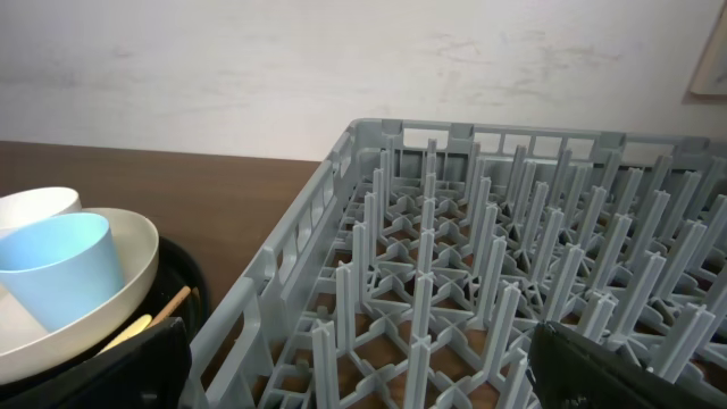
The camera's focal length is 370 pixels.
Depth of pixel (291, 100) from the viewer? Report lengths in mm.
approximately 614 millimeters

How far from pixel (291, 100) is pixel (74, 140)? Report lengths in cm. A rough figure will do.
approximately 45 centimeters

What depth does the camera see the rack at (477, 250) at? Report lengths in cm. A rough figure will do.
approximately 35 centimeters

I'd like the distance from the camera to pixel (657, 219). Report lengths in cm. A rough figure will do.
approximately 34 centimeters

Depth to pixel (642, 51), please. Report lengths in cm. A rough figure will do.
approximately 51 centimeters

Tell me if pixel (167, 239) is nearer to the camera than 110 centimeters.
yes

